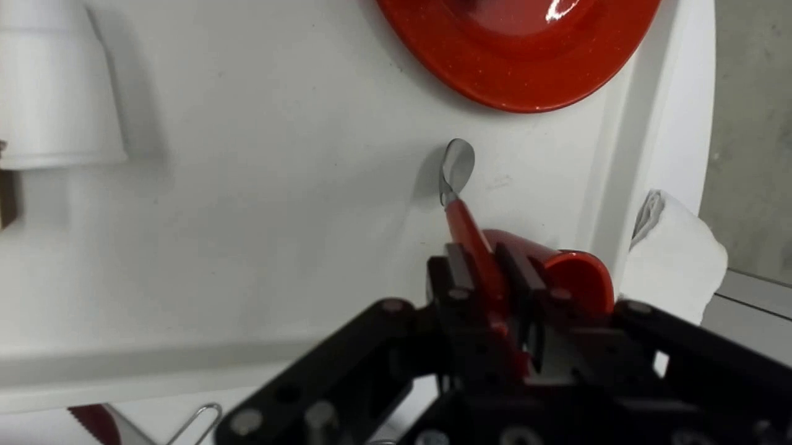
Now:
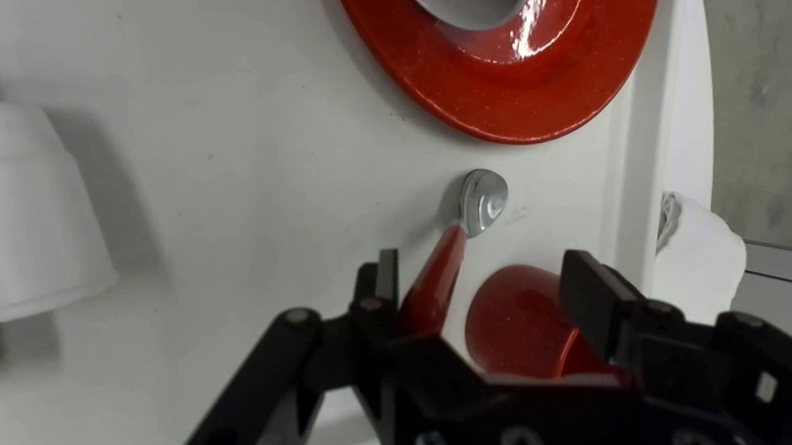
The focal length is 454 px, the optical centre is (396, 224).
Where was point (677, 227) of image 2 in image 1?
[658, 222]
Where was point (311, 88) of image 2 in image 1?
[320, 27]
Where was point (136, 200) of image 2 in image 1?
[152, 99]
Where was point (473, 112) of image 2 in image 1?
[466, 72]
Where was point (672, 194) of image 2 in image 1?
[658, 192]
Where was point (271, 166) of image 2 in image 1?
[275, 91]
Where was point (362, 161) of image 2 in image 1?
[359, 102]
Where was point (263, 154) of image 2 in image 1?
[269, 79]
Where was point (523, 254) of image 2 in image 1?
[503, 221]
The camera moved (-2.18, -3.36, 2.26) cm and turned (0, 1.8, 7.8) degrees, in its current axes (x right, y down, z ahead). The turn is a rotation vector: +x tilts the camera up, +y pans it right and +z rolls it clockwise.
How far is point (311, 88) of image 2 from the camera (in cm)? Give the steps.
Match in image 1: (320, 27)
Lens distortion: small
Corrected for the turn = (320, 27) rotated by (0, -1.8, -7.8) degrees = (279, 39)
Shift in y = 39 - 88 = -49 px
Pixels from centre = 39 - 224 = -185 px
Depth = (focal length * move down - pixels from centre * move ahead) / shift = (454 * (-3.36) - (-185) * 2.26) / (-49) = (-1525.44 - (-418.1)) / (-49) = -1107.34 / (-49) = 22.6 cm
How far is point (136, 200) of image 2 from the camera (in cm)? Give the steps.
Match in image 1: (152, 99)
Lens distortion: small
Corrected for the turn = (152, 99) rotated by (0, -1.8, -7.8) degrees = (118, 133)
Shift in y = 133 - 200 = -67 px
Pixels from centre = 133 - 224 = -91 px
Depth = (focal length * move down - pixels from centre * move ahead) / shift = (454 * (-3.36) - (-91) * 2.26) / (-67) = (-1525.44 - (-205.66)) / (-67) = -1319.78 / (-67) = 19.7 cm
